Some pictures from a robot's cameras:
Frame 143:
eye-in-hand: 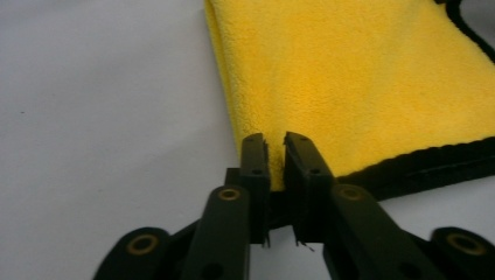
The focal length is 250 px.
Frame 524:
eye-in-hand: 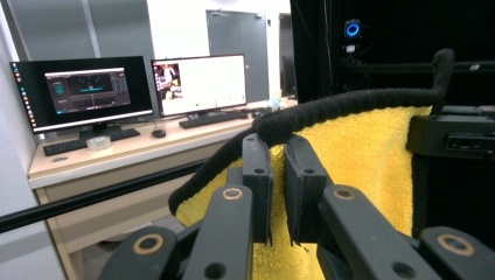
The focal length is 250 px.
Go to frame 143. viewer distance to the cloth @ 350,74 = 15.2 centimeters
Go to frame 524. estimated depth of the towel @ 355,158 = 15.4 centimeters
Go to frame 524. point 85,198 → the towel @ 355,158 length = 92.4 centimeters
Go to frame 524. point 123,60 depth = 145.2 centimeters
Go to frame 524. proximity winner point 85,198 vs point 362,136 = point 362,136
